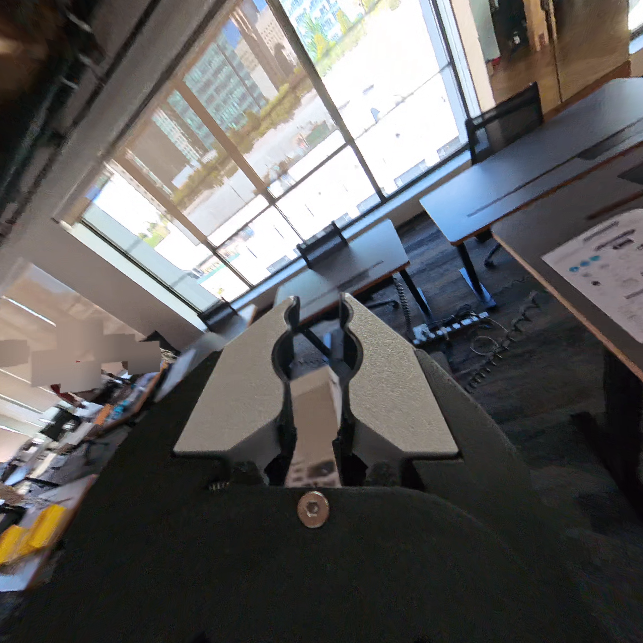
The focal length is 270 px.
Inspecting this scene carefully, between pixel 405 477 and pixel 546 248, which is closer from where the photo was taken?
pixel 405 477

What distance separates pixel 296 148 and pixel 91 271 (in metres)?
3.517

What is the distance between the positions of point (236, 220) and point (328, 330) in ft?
7.055

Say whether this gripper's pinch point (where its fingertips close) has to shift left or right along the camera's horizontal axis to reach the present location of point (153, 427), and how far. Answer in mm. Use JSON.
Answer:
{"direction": "left", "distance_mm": 43}

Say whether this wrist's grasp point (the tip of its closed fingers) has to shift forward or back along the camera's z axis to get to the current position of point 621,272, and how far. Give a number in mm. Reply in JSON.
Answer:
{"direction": "forward", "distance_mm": 358}

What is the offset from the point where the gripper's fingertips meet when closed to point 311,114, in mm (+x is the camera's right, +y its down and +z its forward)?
(-107, -2318, 2890)

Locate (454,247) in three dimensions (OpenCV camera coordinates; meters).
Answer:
(1.333, -0.738, 2.708)

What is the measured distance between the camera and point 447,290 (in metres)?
2.390

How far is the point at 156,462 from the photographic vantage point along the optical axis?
0.062 meters

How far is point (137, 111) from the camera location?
9.522 feet

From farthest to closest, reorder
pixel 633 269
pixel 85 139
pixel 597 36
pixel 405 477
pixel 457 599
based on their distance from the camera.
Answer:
pixel 85 139
pixel 597 36
pixel 633 269
pixel 405 477
pixel 457 599

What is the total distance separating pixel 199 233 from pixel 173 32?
2080mm

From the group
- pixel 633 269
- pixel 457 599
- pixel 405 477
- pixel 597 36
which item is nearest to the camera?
pixel 457 599

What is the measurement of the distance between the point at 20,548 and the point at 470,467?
377.0 centimetres

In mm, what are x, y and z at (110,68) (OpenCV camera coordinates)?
(-1763, -2112, 2249)

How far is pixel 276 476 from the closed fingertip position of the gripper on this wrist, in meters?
1.301

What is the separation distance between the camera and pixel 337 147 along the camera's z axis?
3.248 m

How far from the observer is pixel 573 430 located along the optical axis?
1.307 metres

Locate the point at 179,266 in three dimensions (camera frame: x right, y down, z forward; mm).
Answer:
(-2303, -889, 4380)

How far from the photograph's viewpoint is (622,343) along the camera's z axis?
45.0 centimetres

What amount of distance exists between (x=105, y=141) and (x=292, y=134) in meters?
2.073

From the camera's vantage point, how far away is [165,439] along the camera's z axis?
0.067 m

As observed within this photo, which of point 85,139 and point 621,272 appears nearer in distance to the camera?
point 621,272

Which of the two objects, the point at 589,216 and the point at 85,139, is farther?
the point at 85,139

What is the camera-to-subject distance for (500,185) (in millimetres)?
1632

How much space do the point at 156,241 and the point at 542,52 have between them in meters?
4.818

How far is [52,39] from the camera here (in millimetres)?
1928
